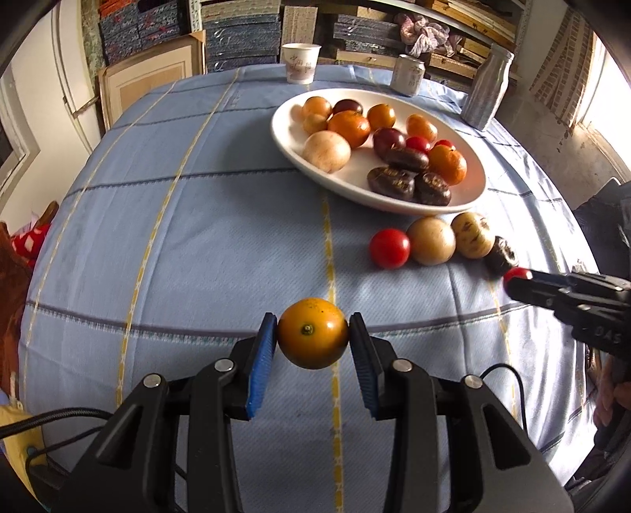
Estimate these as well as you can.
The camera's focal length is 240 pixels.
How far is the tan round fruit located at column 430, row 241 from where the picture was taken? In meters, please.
Approx. 0.169m
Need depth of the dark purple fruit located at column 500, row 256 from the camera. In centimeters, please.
Approx. 17.5cm
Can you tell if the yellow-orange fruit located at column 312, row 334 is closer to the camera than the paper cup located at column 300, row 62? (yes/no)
Yes
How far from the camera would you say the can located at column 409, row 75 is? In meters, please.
Approx. 0.361m
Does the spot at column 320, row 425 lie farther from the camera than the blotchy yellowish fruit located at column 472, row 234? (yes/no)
No
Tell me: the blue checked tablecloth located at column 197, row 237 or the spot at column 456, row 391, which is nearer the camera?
The spot at column 456, row 391
